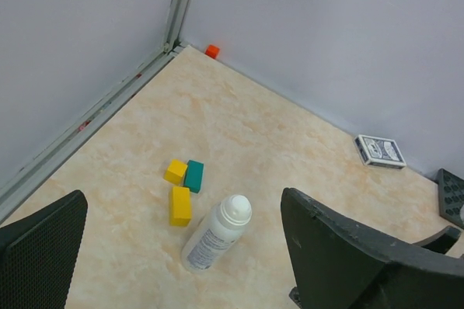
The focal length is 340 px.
How far does the hand have to reach forward to get level with the teal block? Answer: Close to 21 cm.
How far into the scene is the white bottle, counting from the camera? Answer: Around 35 cm.
Relative to my fingertips, how far to the side is the white bottle? Answer: 4 cm right, roughly.
hmm, the teal block... left of my hand or right? Answer: The answer is right.
